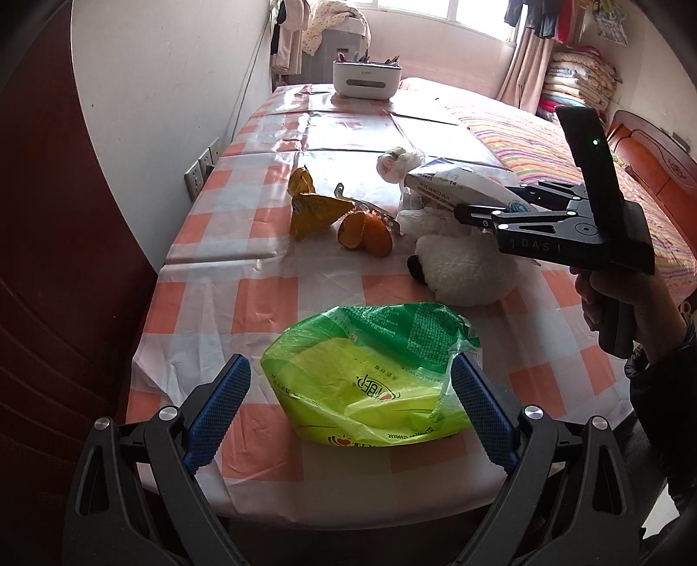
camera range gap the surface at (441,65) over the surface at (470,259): 165 cm
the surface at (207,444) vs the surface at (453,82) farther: the surface at (453,82)
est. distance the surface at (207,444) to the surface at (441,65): 301 cm
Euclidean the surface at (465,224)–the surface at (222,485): 28 cm
